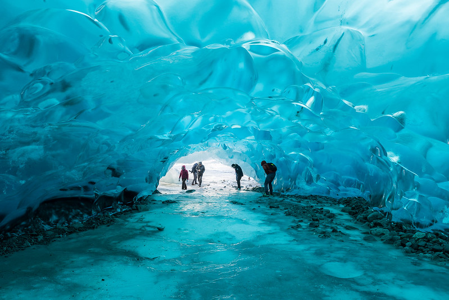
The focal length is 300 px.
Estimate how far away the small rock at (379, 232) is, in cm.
600.4
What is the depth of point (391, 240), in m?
5.355
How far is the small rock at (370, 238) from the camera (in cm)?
561.7
